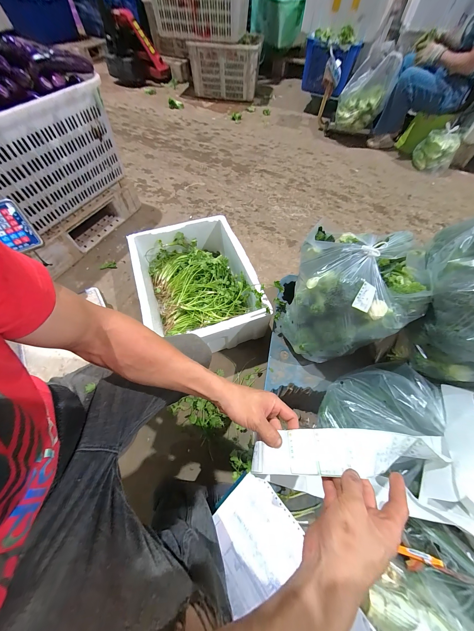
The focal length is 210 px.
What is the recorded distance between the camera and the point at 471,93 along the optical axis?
4.252 feet

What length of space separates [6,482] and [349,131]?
7.885ft

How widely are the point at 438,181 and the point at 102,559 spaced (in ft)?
7.672

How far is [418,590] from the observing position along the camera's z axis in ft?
1.311

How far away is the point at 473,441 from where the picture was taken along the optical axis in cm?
36.8

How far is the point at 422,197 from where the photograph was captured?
136.0 cm

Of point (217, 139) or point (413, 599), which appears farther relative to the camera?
point (217, 139)

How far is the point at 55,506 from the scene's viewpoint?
29.1 cm

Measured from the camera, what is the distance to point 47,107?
2.385ft

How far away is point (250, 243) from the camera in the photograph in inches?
44.11

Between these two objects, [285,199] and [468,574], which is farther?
[285,199]

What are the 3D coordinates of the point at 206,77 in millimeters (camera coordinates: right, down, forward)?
(-281, -2175, 1896)

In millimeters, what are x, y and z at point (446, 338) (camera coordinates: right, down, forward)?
(453, 49, 450)

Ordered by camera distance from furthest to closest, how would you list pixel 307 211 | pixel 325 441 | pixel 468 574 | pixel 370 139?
1. pixel 370 139
2. pixel 307 211
3. pixel 468 574
4. pixel 325 441

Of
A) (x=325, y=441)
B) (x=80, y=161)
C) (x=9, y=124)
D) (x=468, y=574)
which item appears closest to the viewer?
(x=325, y=441)

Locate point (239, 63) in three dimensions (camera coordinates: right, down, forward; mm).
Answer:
(24, -2079, 1714)

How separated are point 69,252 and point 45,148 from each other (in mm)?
390

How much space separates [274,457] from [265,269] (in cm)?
83.8

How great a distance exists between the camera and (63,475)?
311 mm

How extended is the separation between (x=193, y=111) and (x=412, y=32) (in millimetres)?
1635

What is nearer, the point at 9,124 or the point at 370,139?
the point at 9,124

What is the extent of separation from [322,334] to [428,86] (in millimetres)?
1899

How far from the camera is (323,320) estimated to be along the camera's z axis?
538mm
